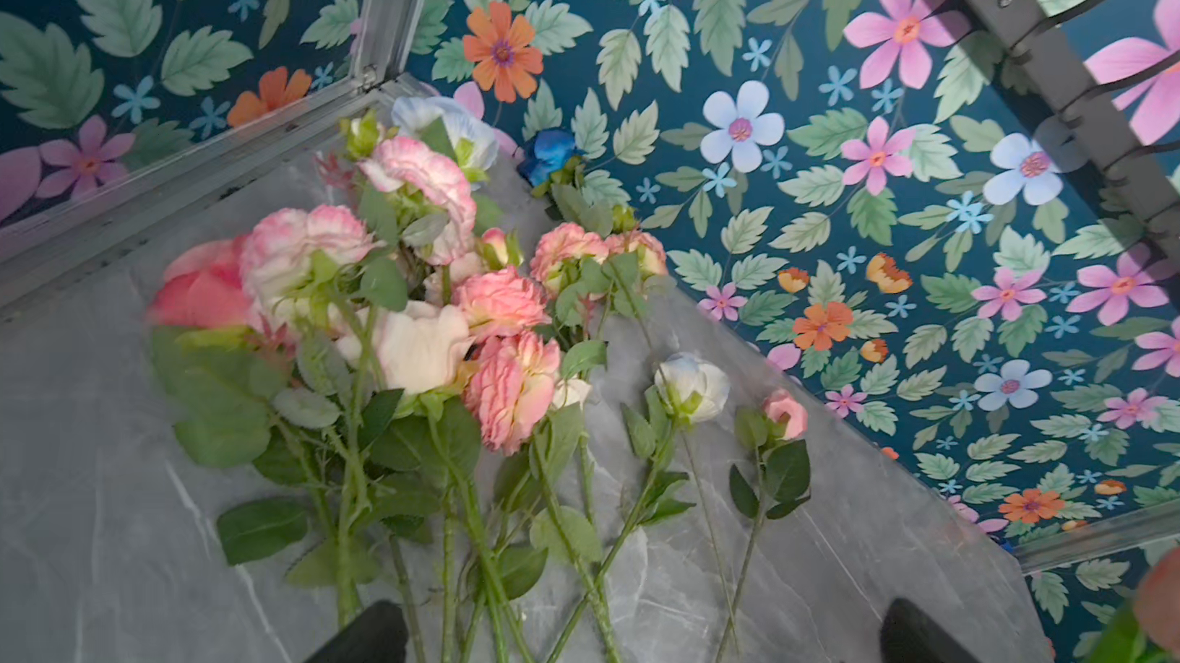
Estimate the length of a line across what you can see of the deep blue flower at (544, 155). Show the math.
True size: about 6.7 cm
Edges: (522, 176), (570, 132)
Size in the image = sqrt((570 - 522)^2 + (176 - 132)^2) = 65 px
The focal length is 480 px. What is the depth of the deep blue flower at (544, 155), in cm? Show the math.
Distance from the camera = focal length * true size / size in the image = 480 * 6.7 / 65 = 49.5 cm
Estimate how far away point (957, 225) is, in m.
0.543
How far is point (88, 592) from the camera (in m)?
0.210
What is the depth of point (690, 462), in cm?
47.3
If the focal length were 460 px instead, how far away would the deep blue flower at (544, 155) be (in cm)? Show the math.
Distance from the camera = focal length * true size / size in the image = 460 * 6.7 / 65 = 47.4 cm
